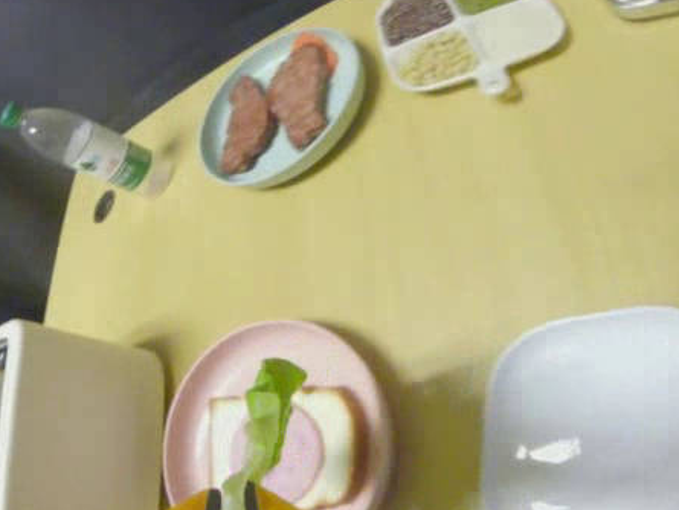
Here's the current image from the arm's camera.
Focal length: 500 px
(1) The divided dish at <470, 25> is it farther from camera than the white tray at <611, 429>?
Solution: yep
(2) Estimate the distance between the camera and the toaster at <63, 438>. Answer in inches.
Solution: roughly 12.5 inches
(3) between pixel <385, 75> and the pink plate at <229, 374> which is further from camera
Solution: pixel <385, 75>
(4) I'd like the distance from the camera to the meat plate at <283, 109>. Answer in inches.
Solution: roughly 18.8 inches
(5) Does the bottle at <86, 147> fall at a range of less than 15 inches from the camera?
Solution: nope
(6) In terms of distance to the camera, which is greater: pixel <292, 174> or pixel <98, 223>?
Solution: pixel <98, 223>
